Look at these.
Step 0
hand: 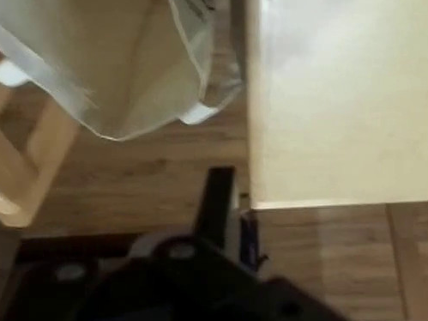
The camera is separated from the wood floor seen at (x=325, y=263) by two hundred twenty-five centimetres.
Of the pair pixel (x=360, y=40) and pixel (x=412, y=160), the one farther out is pixel (x=412, y=160).
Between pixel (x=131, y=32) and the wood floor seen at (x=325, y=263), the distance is one hundred fifty-six centimetres.
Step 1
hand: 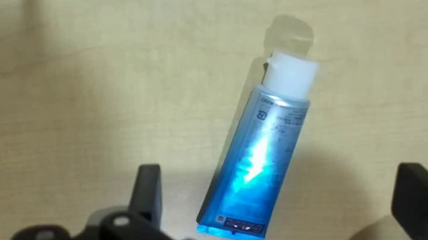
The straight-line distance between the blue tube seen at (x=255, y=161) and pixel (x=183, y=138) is five centimetres.
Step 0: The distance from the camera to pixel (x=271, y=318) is nine centimetres.
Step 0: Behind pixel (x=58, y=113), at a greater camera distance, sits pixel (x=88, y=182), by one hundred thirty-one centimetres.
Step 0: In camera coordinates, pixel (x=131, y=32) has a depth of eighty-eight centimetres.
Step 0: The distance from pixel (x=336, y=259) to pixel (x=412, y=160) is one hundred fifty-three centimetres.
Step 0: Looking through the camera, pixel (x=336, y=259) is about two hundred twenty-four centimetres away.
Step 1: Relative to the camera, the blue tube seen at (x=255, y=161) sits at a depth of thirty centimetres.
